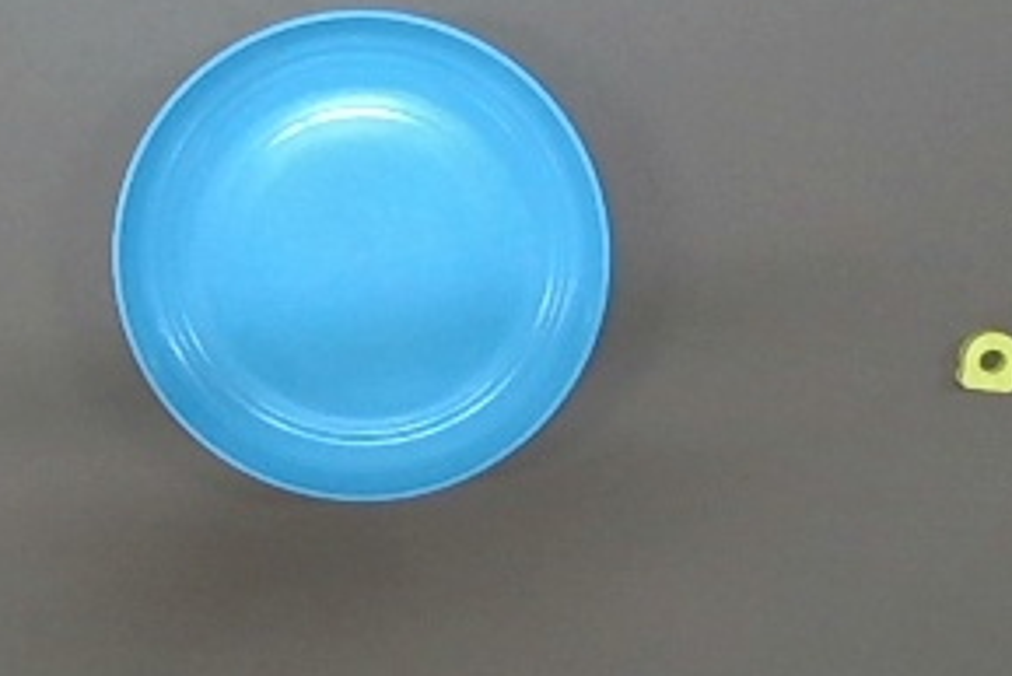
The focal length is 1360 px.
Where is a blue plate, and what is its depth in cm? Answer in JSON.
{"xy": [358, 253], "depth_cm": 55.7}
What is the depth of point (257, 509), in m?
0.58
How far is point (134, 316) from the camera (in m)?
0.54
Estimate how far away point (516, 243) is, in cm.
55.6
